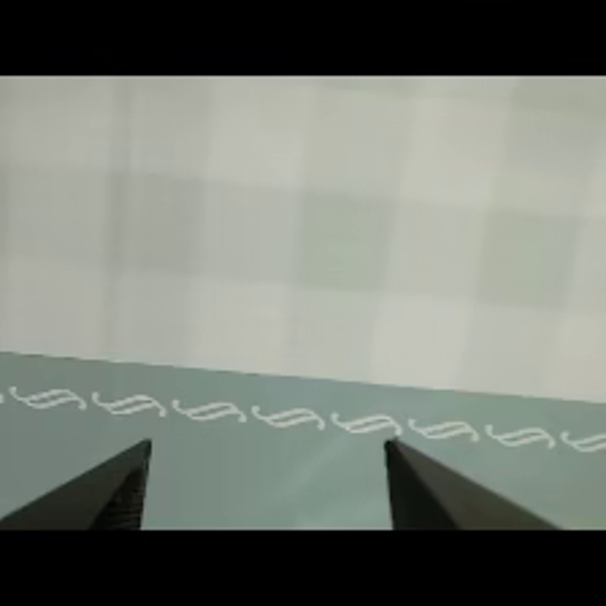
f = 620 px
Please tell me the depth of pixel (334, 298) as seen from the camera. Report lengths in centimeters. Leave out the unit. 27.7
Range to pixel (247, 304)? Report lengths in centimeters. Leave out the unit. 27.7
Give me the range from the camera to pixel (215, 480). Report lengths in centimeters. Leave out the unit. 29.2
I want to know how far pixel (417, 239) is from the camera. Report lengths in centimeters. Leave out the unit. 27.3
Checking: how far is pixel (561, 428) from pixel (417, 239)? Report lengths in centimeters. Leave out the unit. 11.1
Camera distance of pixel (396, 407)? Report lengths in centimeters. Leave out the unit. 28.6
